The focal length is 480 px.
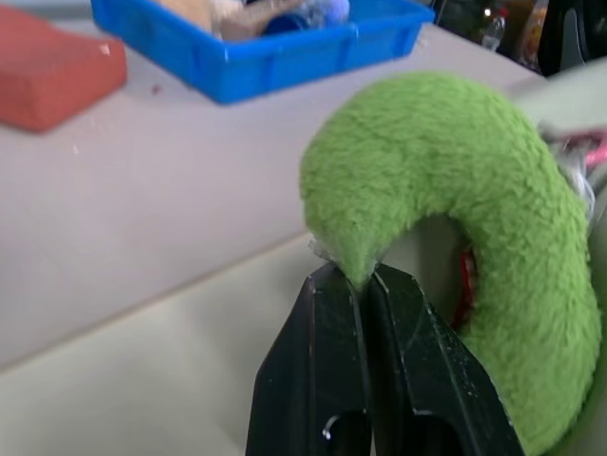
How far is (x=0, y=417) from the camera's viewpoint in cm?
19.6

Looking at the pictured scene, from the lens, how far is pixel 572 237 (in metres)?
0.084

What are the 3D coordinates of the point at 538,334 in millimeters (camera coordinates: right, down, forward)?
(42, 19, 83)

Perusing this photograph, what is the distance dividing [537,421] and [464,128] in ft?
0.177

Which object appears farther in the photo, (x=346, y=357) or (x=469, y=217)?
(x=469, y=217)

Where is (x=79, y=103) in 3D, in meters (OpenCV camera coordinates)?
(-0.179, -0.100, 0.390)

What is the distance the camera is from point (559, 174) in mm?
88

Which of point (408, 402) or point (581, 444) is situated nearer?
point (408, 402)

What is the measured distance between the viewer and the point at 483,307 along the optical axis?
8.9 cm

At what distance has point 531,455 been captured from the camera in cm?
8.2

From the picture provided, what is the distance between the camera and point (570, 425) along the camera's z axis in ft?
0.272

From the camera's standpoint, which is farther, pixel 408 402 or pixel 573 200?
pixel 573 200

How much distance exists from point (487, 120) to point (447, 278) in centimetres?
3.3

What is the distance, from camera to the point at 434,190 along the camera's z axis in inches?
3.47

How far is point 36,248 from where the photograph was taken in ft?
0.903

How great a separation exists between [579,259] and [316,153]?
5.2 cm

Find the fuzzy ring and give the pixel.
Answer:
[496, 202]
